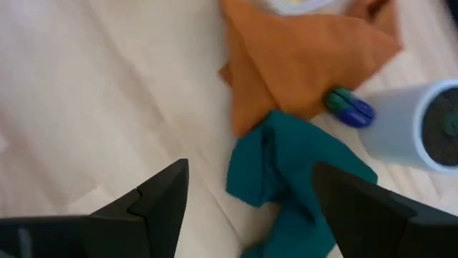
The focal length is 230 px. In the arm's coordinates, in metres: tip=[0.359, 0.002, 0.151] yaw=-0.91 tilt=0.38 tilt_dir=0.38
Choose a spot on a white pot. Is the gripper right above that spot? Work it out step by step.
White pot: pixel (391, 137)
Where the gripper would land: (221, 148)
Error right in the image ≈ 0.181 m
Error up in the image ≈ 0.014 m
Image right, in the arm's axes = (cos(yaw), sin(yaw)) = (cos(-0.91), sin(-0.91)) = (0.614, -0.790)
Image up, in the arm's axes = (-sin(yaw), cos(yaw)) = (0.790, 0.614)
Move = error right × image right + error up × image up = 0.181 × (0.614, -0.790) + 0.014 × (0.790, 0.614) = (0.122, -0.134) m
Target = tip + move = (0.359, 0.002) + (0.122, -0.134) = (0.481, -0.132) m
Length of the move = √(0.122² + (-0.134)²) = 0.181 m
Lined up (within 0.02 m)? 0.181 ≥ 0.02, so no
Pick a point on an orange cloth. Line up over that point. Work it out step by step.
Orange cloth: pixel (298, 54)
Where the gripper would land: (221, 148)
Error right in the image ≈ 0.066 m
Error up in the image ≈ 0.090 m
Image right, in the arm's axes = (cos(yaw), sin(yaw)) = (cos(-0.91), sin(-0.91)) = (0.614, -0.790)
Image up, in the arm's axes = (-sin(yaw), cos(yaw)) = (0.790, 0.614)
Move = error right × image right + error up × image up = 0.066 × (0.614, -0.790) + 0.090 × (0.790, 0.614) = (0.112, 0.003) m
Target = tip + move = (0.359, 0.002) + (0.112, 0.003) = (0.471, 0.005) m
Length of the move = √(0.112² + 0.003²) = 0.112 m
Lined up to begin with (within 0.02 m)? 0.112 ≥ 0.02, so no
